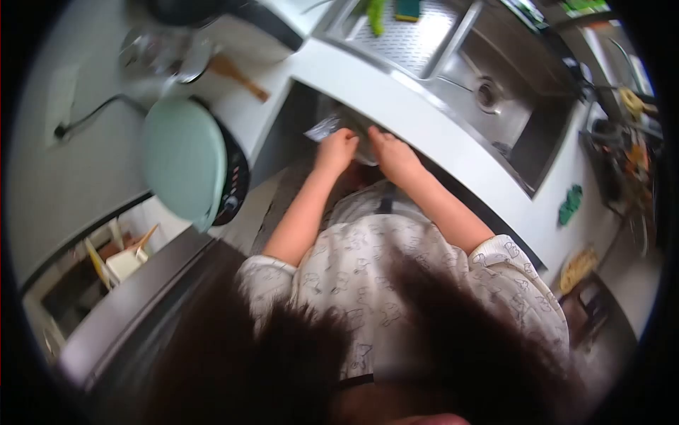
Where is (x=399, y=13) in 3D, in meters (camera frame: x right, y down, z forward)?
(0.159, -0.474, 0.385)

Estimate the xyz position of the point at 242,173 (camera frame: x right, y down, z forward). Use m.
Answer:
(-0.205, -0.057, 0.440)

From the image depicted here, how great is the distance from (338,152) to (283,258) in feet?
0.71

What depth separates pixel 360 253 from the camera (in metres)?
0.28

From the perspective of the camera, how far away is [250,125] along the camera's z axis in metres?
0.44

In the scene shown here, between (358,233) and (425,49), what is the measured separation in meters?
0.48

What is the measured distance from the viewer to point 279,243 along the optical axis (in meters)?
0.35

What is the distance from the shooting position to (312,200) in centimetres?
38.0

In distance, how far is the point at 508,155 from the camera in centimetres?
51.1

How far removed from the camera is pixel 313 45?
14.79 inches

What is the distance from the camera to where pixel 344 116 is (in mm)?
487

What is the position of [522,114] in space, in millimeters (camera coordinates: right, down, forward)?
(644, -297, 508)

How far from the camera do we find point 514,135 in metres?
0.54

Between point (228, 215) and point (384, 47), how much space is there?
56.8 cm

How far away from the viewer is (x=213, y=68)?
1.313 ft

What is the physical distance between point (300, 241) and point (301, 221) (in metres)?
0.03

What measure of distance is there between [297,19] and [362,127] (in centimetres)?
29.8

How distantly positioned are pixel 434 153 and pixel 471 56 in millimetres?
418
